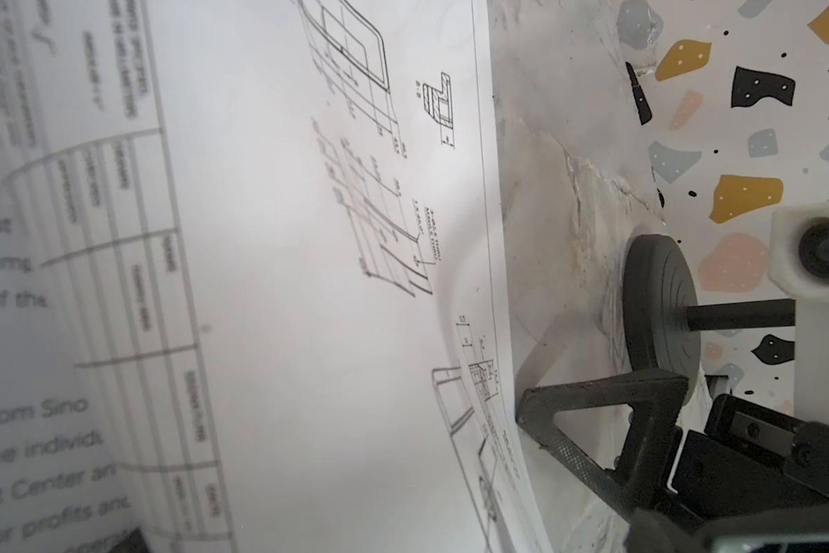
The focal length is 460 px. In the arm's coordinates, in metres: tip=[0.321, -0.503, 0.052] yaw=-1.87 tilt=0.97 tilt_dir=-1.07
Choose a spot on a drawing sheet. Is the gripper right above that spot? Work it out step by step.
Drawing sheet: pixel (213, 18)
Going straight down, the gripper lands at: (299, 514)
Gap right in the image ≈ -0.039 m
Gap up in the image ≈ 0.099 m
Image right, in the arm's axes = (cos(yaw), sin(yaw)) = (cos(-1.87), sin(-1.87)) = (-0.295, -0.956)
Image up, in the arm's axes = (-sin(yaw), cos(yaw)) = (0.956, -0.295)
Move = gap right × image right + gap up × image up = -0.039 × (-0.295, -0.956) + 0.099 × (0.956, -0.295) = (0.106, 0.008) m
Goal = tip + move = (0.321, -0.503) + (0.106, 0.008) = (0.427, -0.495) m
Length of the move = √(0.106² + 0.008²) = 0.106 m
Lined up (within 0.02 m)? 0.106 ≥ 0.02, so no
